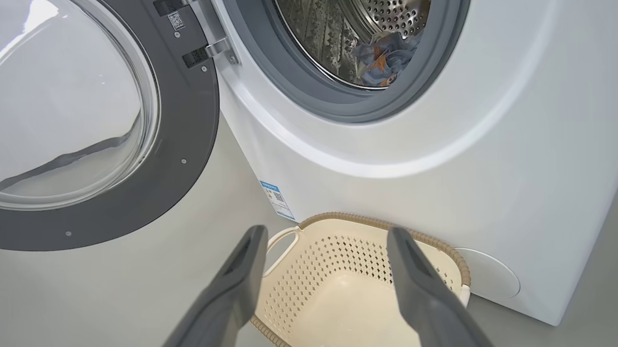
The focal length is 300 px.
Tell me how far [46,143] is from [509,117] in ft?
1.74

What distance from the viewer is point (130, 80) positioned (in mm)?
413

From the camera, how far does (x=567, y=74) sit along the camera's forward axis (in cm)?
20.4

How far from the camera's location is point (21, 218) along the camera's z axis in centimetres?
41.5

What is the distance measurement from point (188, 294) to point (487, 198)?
0.60 metres

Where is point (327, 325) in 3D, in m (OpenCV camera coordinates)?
(0.031, 0.251, 0.484)

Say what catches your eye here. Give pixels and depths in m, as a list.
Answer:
- clothes (382, 60): 0.516 m

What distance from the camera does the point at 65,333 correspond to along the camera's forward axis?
0.66 m

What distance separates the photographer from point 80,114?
1.310ft

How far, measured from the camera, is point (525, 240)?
0.30 metres

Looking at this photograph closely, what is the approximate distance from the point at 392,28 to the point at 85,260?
1026mm

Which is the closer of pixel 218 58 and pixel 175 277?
pixel 218 58

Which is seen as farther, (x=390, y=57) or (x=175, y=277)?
(x=175, y=277)

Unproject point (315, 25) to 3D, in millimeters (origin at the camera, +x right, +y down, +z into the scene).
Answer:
(13, -269, 552)

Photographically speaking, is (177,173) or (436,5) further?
(177,173)

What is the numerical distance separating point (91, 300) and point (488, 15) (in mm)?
943

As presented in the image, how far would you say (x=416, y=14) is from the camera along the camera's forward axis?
0.55m

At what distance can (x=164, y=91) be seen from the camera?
0.44 m
